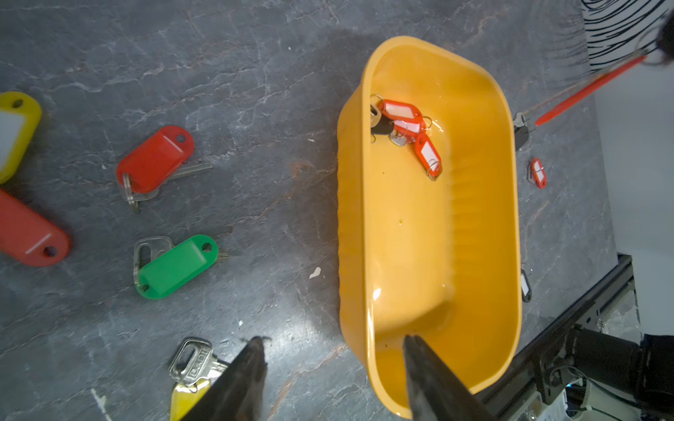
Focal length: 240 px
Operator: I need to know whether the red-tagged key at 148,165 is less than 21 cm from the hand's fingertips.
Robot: Yep.
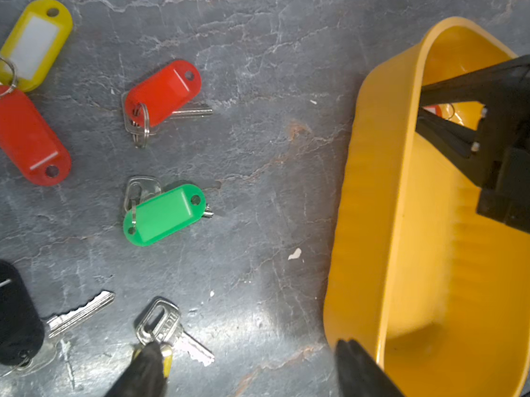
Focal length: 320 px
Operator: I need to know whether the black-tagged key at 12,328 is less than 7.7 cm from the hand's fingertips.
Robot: Nope.
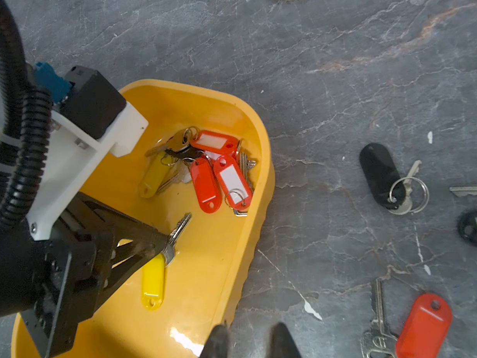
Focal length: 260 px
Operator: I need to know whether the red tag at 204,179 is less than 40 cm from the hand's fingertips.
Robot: Yep.
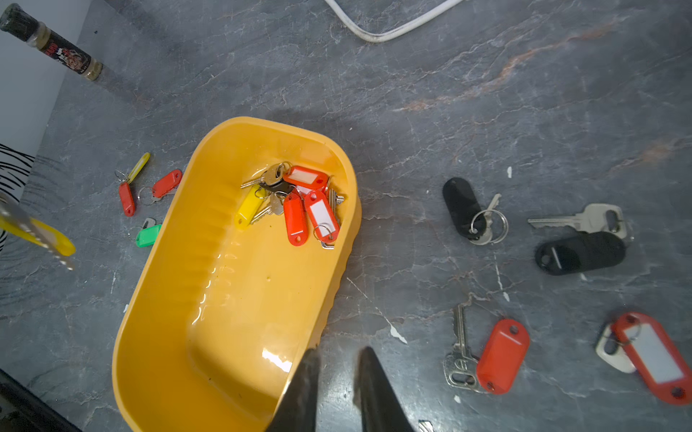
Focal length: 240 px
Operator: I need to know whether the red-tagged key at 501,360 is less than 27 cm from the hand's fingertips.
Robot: Yep.
